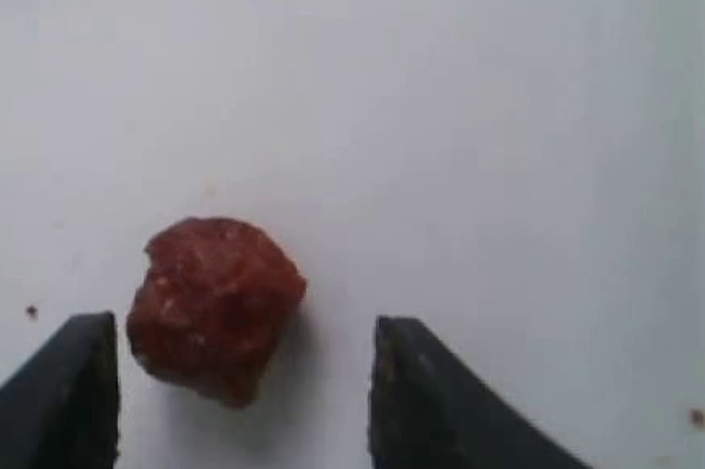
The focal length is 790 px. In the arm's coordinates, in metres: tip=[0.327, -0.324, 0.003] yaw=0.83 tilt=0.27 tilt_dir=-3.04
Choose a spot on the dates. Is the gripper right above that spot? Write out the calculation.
Dates: at (212, 307)
Going straight down, the gripper lands at: (253, 373)
Error right in the picture ≈ -0.006 m
Error up in the picture ≈ 0.011 m
Picture right, in the arm's axes = (cos(yaw), sin(yaw)) = (cos(0.83), sin(0.83)) = (0.675, 0.738)
Picture up, in the arm's axes = (-sin(yaw), cos(yaw)) = (-0.738, 0.675)
Move = error right · picture right + error up · picture up = -0.006 · (0.675, 0.738) + 0.011 · (-0.738, 0.675) = (-0.012, 0.003) m
Target = tip + move = (0.327, -0.324) + (-0.012, 0.003) = (0.315, -0.321) m
Distance to move = √((-0.012)² + 0.003²) = 0.012 m
Lined up (within 0.02 m)? 0.012 < 0.02, so yes
